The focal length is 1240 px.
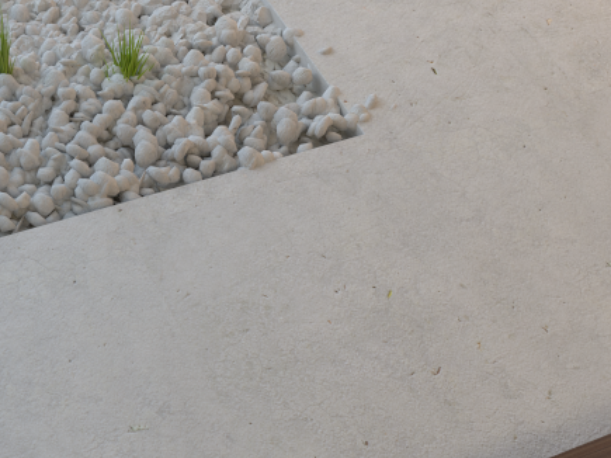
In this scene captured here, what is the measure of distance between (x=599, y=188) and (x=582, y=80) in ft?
0.98

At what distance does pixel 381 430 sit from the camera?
6.40 ft

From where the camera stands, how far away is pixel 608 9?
9.00 feet

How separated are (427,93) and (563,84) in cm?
29

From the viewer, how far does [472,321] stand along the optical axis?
2.12 metres

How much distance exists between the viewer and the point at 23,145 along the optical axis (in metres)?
2.26

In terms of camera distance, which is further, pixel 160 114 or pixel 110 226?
pixel 160 114

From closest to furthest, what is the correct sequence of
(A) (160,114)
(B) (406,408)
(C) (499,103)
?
(B) (406,408) → (A) (160,114) → (C) (499,103)

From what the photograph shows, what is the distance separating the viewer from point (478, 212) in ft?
7.53

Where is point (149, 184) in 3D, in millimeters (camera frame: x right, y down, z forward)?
(-290, -82, 2298)

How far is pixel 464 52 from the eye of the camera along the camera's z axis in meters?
2.59

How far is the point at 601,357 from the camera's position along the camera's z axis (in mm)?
2108

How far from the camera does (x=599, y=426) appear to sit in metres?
2.01

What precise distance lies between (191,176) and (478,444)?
2.38ft

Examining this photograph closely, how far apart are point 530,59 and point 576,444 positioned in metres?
0.92

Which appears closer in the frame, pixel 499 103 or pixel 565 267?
pixel 565 267

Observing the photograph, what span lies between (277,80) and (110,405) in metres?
0.85

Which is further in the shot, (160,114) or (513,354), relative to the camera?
(160,114)

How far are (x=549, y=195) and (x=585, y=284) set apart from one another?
21 centimetres

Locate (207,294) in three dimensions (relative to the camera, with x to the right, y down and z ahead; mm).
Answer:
(-166, 110, 2088)

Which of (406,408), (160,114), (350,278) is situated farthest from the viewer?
(160,114)

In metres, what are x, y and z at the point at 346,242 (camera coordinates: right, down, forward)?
(0.07, 0.02, 2.21)

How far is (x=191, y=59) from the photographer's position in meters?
2.46
